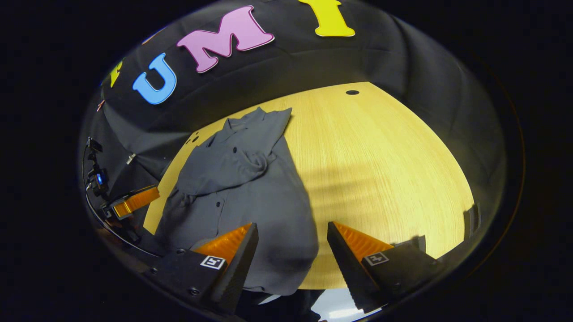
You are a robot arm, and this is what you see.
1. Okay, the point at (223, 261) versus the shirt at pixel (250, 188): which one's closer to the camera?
the point at (223, 261)
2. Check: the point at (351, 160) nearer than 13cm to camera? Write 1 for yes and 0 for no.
0
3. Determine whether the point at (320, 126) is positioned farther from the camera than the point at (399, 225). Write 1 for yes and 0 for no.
1
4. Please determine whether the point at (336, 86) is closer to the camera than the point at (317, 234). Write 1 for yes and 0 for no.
0
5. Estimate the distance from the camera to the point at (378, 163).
approximately 22.7cm
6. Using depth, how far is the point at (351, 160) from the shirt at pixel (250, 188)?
approximately 21.2cm
